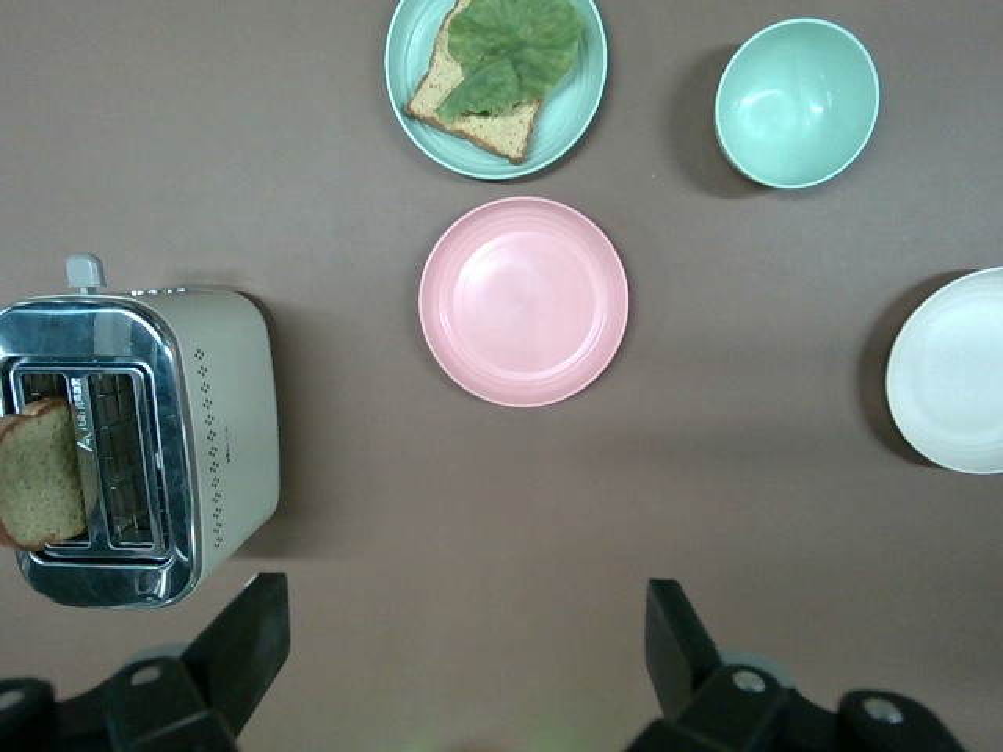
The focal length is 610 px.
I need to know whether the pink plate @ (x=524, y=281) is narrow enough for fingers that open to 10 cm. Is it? no
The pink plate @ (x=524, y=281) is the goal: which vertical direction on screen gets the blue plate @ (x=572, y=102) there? down
